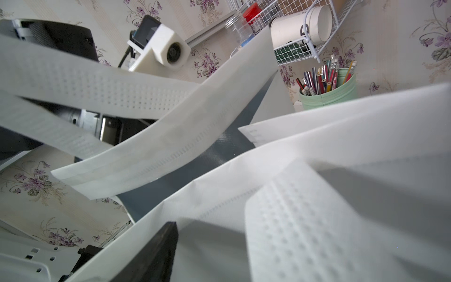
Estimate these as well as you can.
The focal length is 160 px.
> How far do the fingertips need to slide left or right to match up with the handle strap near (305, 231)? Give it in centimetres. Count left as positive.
-2.3
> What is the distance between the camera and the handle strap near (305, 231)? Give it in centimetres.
4.8
